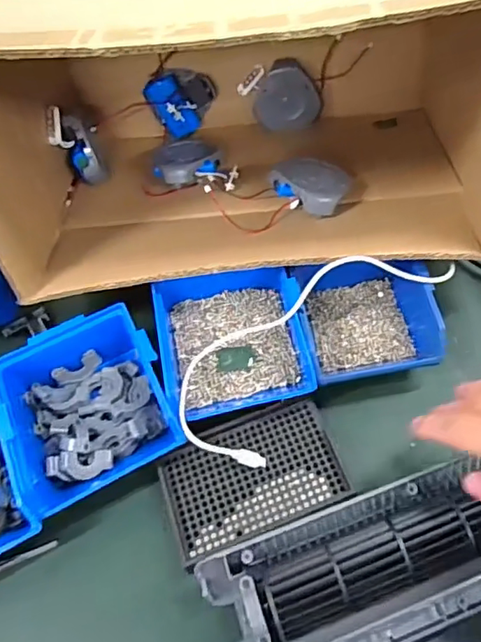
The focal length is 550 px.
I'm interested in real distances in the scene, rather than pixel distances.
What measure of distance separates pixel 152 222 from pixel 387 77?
12.54 inches

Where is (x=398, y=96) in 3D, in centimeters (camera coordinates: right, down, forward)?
(18.7, -26.6, 62.3)

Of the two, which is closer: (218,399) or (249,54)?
(218,399)

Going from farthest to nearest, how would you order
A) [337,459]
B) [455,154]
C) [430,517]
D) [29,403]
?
[455,154]
[29,403]
[337,459]
[430,517]

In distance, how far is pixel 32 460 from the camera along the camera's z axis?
1.512 ft

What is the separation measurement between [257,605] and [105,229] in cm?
37.4

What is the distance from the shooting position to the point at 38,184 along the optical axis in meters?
0.546

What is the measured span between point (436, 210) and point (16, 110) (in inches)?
15.89

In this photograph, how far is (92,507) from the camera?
45.9 centimetres

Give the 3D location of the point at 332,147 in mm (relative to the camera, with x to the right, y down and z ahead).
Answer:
(106, -201, 618)

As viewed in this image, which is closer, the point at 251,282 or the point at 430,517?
the point at 430,517

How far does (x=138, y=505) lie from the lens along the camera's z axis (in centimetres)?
45.9

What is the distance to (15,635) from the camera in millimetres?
449

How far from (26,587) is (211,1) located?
1.661 ft

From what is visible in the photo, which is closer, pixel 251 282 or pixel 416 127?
pixel 251 282

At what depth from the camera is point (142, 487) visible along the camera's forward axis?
0.464 m

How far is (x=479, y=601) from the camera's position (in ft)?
1.145

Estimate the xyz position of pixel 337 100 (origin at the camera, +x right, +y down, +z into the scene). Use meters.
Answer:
(0.116, -0.264, 0.636)

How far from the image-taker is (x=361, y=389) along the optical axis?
1.561ft

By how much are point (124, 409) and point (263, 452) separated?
0.403 feet

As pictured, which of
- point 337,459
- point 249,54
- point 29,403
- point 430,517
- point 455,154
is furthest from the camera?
point 249,54

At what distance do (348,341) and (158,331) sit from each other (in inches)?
6.60

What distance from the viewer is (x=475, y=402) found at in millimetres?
331
